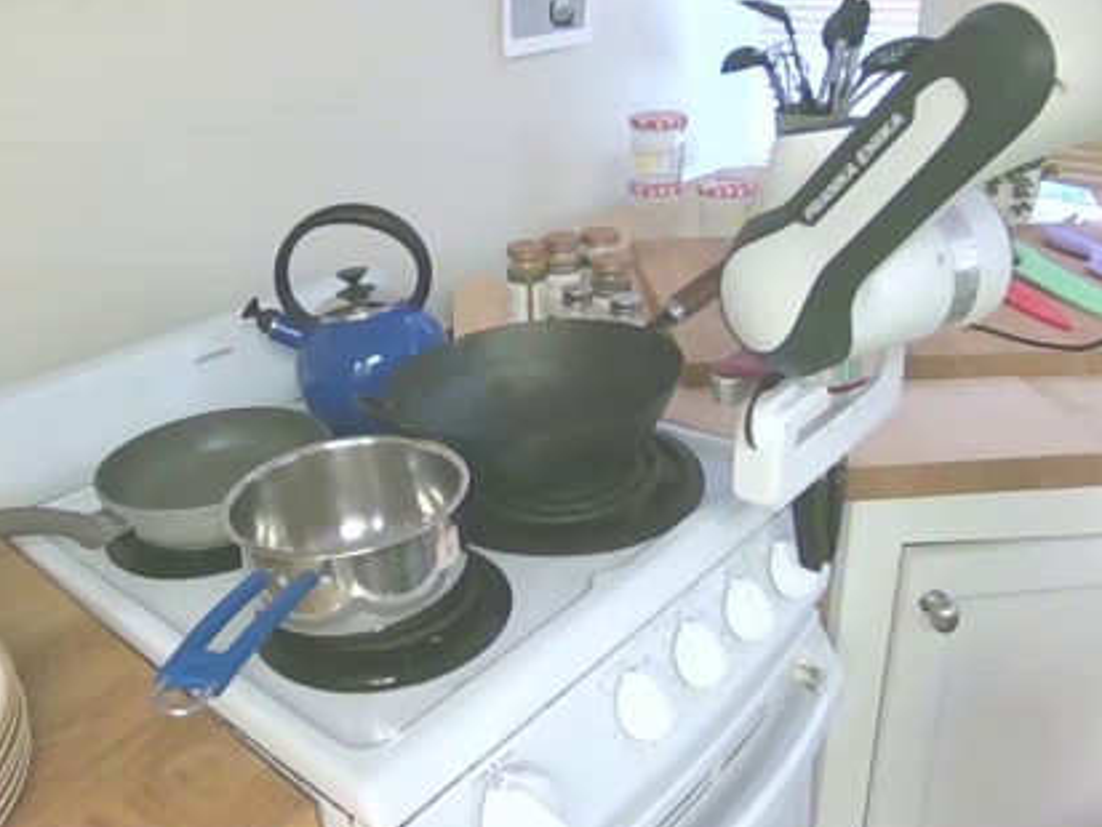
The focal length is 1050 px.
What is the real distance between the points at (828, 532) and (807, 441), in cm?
11.2
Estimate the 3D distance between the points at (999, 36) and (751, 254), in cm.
18.4
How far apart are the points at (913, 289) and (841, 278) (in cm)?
6.8
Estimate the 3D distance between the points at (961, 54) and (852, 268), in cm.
12.1
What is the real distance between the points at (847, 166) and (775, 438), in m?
0.227
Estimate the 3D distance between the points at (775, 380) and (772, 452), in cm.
5.0
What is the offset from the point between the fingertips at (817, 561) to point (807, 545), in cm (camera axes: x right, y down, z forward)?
-1.2, -1.5, -1.1
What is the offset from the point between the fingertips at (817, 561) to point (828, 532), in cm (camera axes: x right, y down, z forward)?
0.0, -2.7, -2.4
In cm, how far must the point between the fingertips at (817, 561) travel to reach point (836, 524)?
3.7
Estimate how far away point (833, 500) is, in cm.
80.8
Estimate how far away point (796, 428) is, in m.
0.726
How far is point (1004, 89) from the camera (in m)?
0.464
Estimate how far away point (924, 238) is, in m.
0.608
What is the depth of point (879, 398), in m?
0.814
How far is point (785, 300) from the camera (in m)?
0.594
